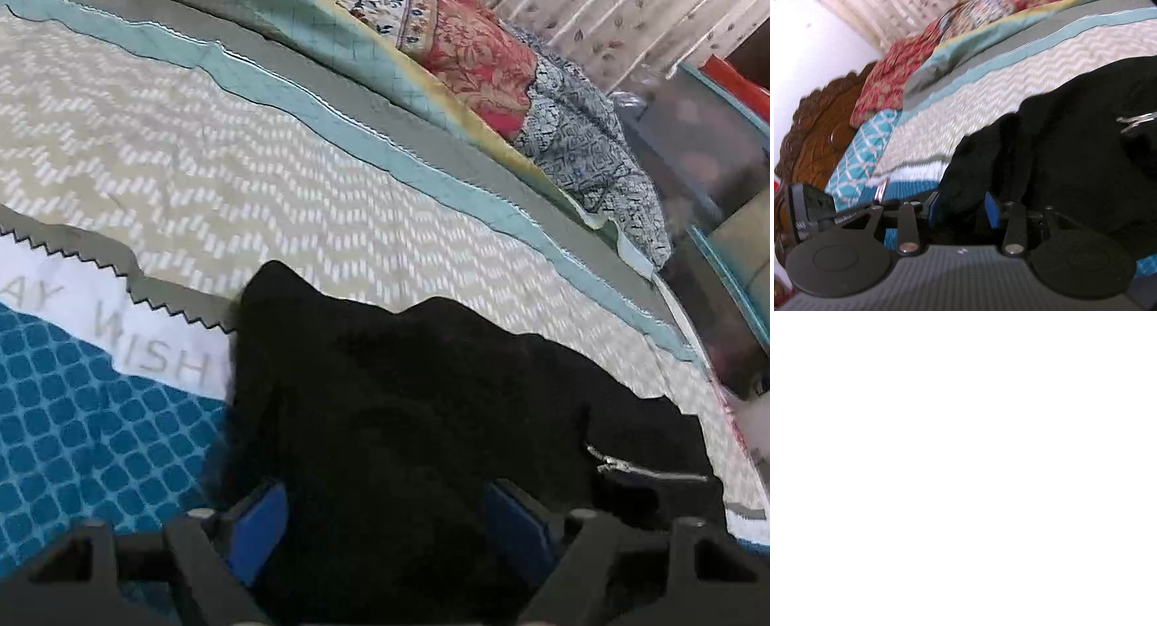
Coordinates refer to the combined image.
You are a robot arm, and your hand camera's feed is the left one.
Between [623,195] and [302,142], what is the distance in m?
0.75

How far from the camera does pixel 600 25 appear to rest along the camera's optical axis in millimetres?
1238

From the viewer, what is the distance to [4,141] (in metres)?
0.21

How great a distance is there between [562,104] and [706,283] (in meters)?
0.53

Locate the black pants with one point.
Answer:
(421,422)

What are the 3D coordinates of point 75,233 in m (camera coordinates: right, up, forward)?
(-0.153, 0.044, 0.208)

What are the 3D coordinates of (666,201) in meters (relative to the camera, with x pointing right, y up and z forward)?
(0.744, 0.321, 1.140)

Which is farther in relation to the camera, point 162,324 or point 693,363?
point 693,363

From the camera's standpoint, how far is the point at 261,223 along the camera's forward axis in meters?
0.31

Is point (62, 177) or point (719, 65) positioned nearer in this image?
point (62, 177)

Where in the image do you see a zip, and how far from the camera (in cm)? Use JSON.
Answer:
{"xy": [621, 465], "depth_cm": 32.5}

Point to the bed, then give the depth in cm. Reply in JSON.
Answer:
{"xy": [222, 187], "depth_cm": 30.8}

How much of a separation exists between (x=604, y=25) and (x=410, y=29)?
3.365ft

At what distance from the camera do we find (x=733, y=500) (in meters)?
0.49

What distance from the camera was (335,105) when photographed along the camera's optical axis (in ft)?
1.71

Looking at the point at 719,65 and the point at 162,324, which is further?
the point at 719,65

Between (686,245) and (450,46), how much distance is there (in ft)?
2.51

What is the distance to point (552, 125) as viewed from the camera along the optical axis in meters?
0.81

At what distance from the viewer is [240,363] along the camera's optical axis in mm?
219

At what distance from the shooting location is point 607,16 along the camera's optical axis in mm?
1212
